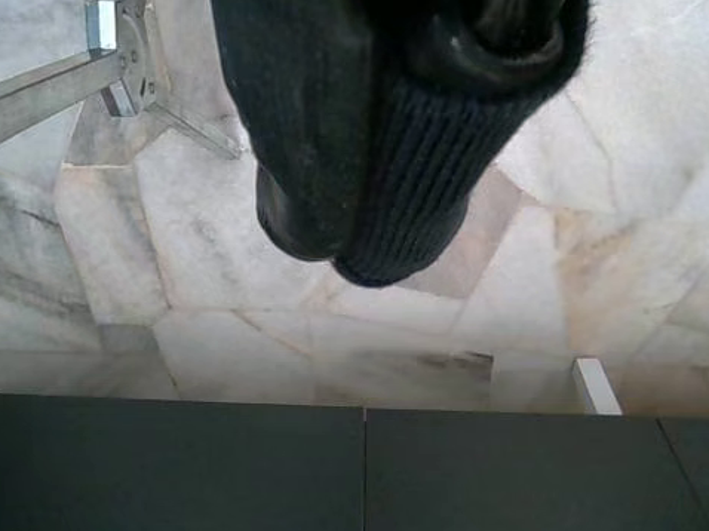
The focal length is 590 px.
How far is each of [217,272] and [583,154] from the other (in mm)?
531

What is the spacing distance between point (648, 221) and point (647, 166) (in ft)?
0.28

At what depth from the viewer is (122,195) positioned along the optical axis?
2.646 ft

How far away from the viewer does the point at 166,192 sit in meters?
0.80

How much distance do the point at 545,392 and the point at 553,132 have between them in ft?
1.53

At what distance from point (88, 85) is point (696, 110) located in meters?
0.69

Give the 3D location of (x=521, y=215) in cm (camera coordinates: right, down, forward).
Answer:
(22.8, -6.8, 81.5)

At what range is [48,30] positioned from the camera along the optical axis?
0.68m

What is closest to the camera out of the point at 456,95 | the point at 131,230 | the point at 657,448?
the point at 456,95

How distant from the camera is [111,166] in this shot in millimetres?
784

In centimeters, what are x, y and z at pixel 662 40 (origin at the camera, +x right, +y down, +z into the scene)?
(34.9, -25.5, 68.0)

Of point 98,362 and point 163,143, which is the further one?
point 98,362

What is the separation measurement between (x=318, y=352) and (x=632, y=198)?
516mm

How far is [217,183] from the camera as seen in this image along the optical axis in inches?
31.36

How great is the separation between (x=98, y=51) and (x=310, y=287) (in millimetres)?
543

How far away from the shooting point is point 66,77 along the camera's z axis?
34.7 centimetres

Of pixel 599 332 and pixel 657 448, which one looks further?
pixel 599 332

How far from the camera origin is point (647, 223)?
2.691ft

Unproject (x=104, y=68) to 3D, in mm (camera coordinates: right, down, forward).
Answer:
(-163, -128, 385)

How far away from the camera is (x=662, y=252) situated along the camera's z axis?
847mm

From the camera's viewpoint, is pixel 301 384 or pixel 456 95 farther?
pixel 301 384

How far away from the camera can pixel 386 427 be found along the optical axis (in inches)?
27.27

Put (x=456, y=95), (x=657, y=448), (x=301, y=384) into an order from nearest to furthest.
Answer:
(x=456, y=95)
(x=657, y=448)
(x=301, y=384)
